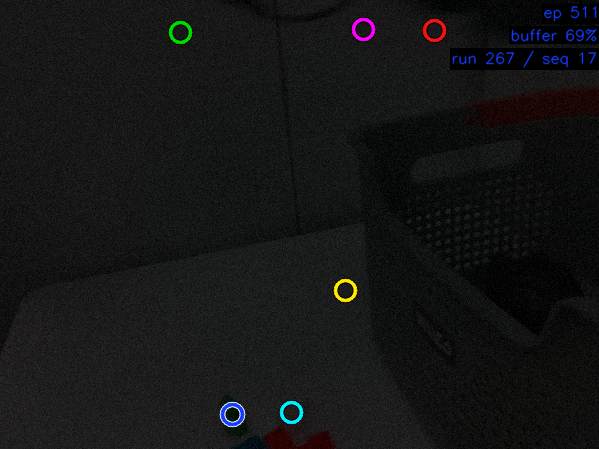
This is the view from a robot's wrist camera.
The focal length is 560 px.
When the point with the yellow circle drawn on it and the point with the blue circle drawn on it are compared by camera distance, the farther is the point with the yellow circle drawn on it.
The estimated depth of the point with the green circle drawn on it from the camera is 63.0 centimetres.
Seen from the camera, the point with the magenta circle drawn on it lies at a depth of 67.7 centimetres.
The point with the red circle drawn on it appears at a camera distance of 69.8 centimetres.
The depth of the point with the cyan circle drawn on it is 44.3 centimetres.
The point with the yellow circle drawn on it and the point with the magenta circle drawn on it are 31.2 centimetres apart.
